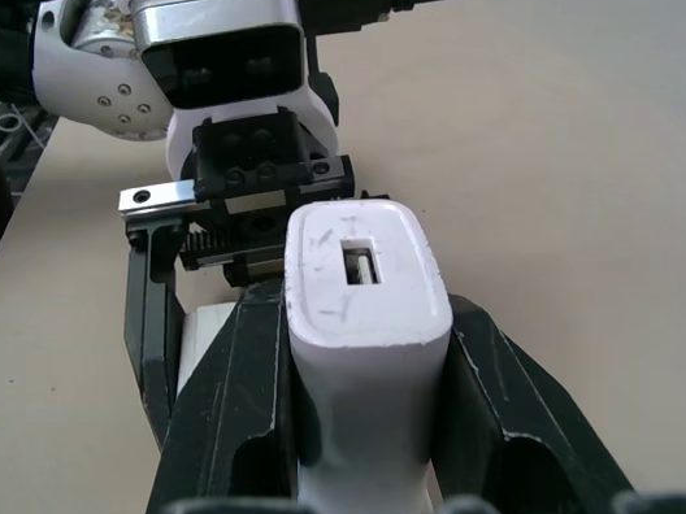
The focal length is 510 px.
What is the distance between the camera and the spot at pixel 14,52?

0.210 m.

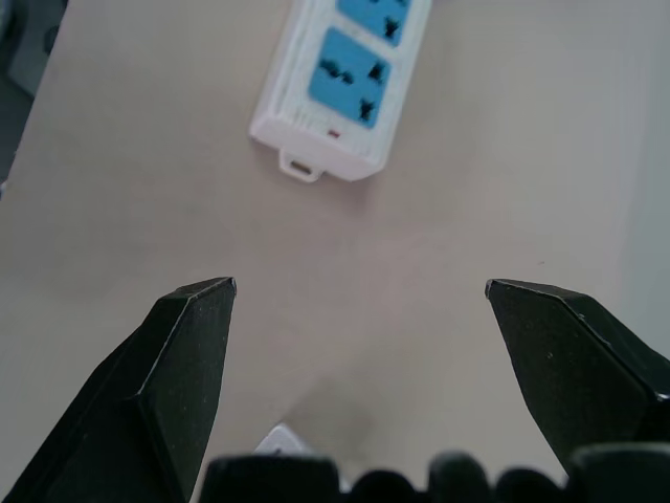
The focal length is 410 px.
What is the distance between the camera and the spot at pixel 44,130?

0.164 m.

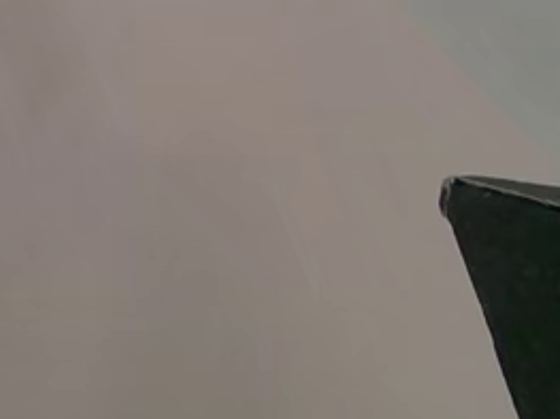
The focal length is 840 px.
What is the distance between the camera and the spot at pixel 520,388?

0.095 m.

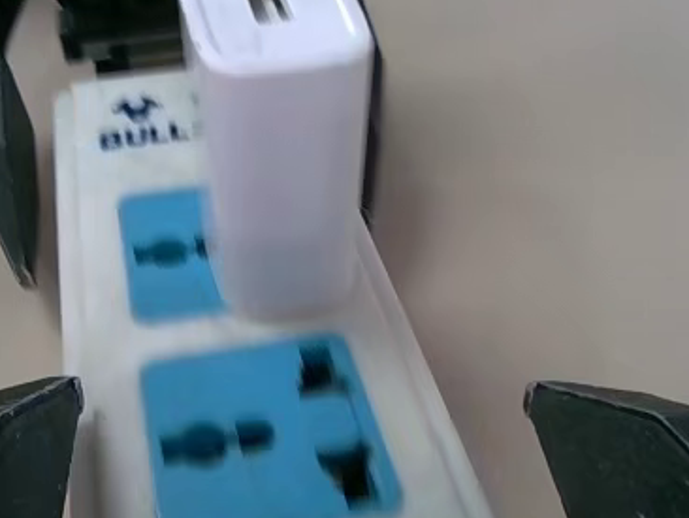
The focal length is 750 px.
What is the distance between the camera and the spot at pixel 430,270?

0.183 m.

